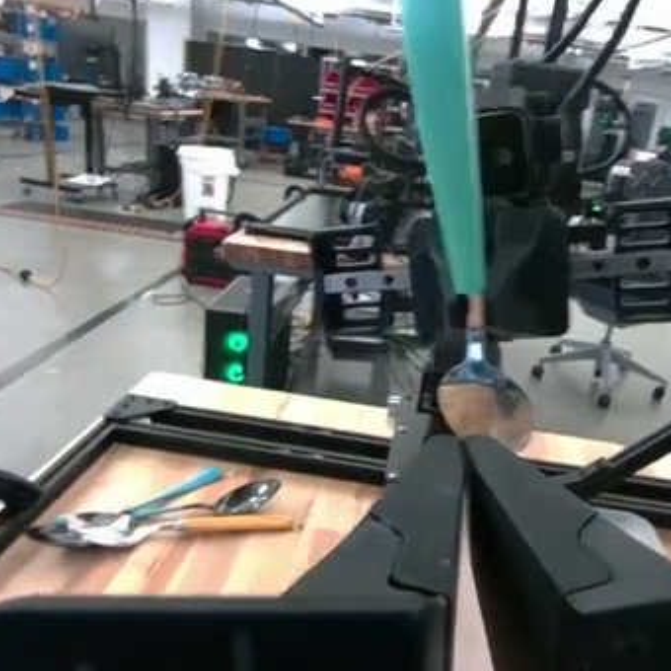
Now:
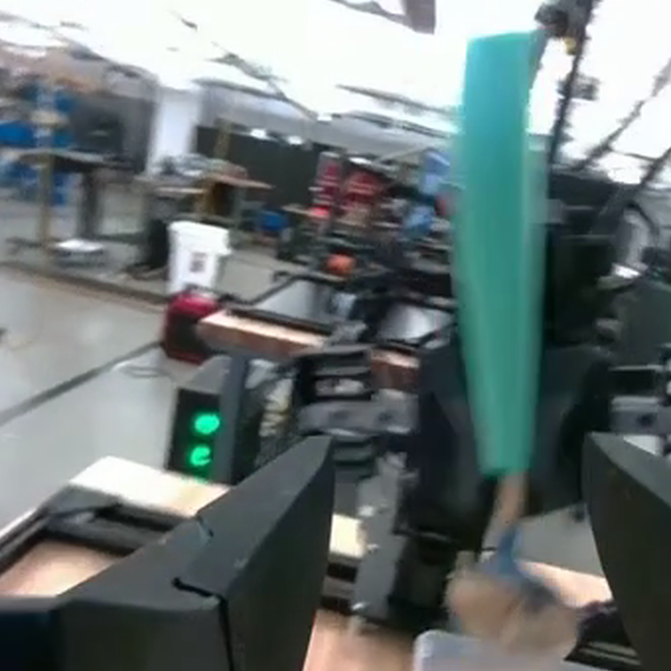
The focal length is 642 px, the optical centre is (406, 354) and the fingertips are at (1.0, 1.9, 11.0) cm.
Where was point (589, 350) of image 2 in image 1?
[547, 209]
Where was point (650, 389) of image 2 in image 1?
[603, 242]
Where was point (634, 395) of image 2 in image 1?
[590, 247]
